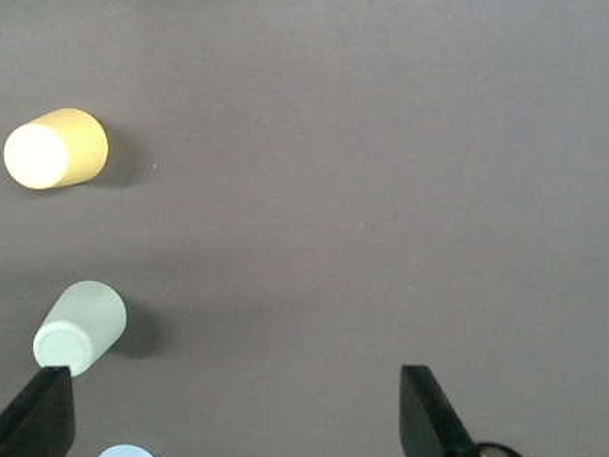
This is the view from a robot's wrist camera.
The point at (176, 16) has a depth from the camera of 0.51m.
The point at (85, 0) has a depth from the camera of 0.51m.
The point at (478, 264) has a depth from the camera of 0.60m.
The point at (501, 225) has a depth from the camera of 0.59m.
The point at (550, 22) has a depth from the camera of 0.54m.
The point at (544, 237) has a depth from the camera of 0.60m.
